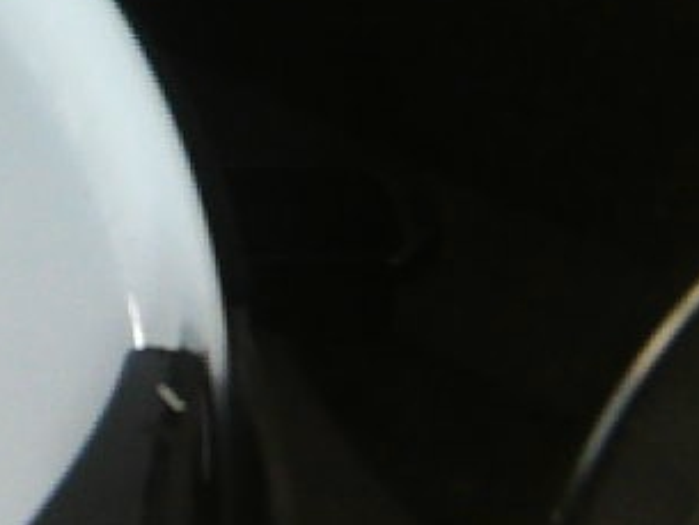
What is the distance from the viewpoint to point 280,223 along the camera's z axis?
0.145m

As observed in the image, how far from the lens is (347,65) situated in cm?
14.6

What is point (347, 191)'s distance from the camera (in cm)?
14.6

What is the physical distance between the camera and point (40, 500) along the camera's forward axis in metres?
0.126

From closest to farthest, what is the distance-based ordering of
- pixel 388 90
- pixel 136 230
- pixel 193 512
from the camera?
pixel 193 512 < pixel 136 230 < pixel 388 90

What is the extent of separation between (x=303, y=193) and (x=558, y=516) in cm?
4.8

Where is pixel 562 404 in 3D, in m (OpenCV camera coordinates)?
(0.026, 0.017, 0.147)

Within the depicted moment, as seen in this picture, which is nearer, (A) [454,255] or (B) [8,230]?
(B) [8,230]

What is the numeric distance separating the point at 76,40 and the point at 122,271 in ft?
0.085

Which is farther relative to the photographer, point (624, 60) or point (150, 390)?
point (624, 60)

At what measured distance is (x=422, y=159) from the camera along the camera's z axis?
0.146 metres

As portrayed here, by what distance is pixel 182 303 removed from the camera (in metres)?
0.113

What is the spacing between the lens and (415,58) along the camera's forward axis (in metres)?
0.147

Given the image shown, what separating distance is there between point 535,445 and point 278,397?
55 mm

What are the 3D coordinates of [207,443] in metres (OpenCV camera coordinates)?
(-0.013, 0.016, 0.101)

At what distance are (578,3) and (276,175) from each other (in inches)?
1.75

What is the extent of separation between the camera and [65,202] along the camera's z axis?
4.86 inches

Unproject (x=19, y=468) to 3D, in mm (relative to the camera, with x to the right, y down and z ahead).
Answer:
(-37, 23, 126)

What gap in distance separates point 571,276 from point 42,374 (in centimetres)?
6.6

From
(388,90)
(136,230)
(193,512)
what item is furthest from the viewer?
(388,90)

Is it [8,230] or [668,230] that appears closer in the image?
[8,230]

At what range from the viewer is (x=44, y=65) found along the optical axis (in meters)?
0.122
